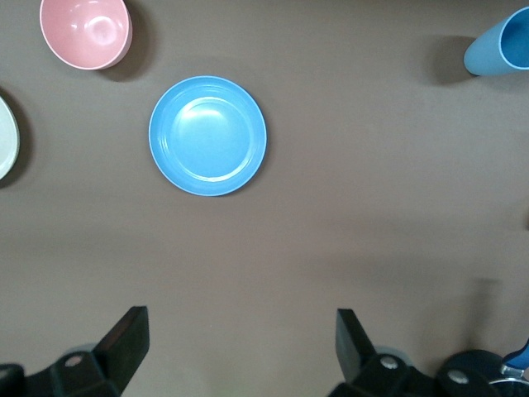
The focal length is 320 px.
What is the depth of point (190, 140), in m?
0.56
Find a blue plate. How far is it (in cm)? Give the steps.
Position in the image: (208, 135)
Edge pixels: (207, 76), (207, 196)
Apparent span = 196 - 76 = 120 px
True span: about 20.0 cm
Depth = focal length * true span / apparent span = 320 * 20.0 / 120 = 53.3 cm
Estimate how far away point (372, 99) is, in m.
0.54
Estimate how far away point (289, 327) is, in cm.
61.8
